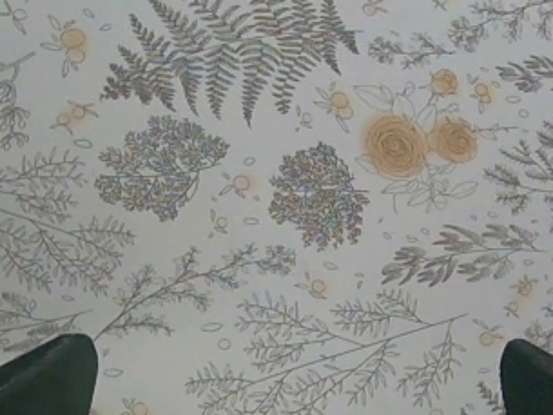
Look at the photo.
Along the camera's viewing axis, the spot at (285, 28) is 43.6 centimeters out.
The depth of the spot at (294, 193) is 40.9 centimeters.
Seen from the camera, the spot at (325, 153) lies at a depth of 42.1 centimeters.
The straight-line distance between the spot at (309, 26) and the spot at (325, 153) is 8.1 centimeters.
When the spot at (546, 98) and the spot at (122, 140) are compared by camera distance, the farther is the spot at (546, 98).
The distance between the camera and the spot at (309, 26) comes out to 44.1 centimeters.
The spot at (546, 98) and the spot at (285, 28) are 17.9 centimeters apart.
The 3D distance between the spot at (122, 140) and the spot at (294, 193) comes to 10.0 centimeters.
